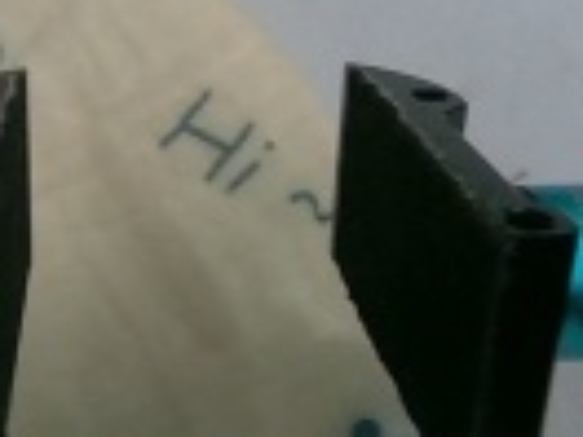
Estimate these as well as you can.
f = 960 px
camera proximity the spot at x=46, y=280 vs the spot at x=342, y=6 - the spot at x=46, y=280
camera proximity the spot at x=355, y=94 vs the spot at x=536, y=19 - the spot at x=355, y=94
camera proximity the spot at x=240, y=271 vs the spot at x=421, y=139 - the spot at x=421, y=139
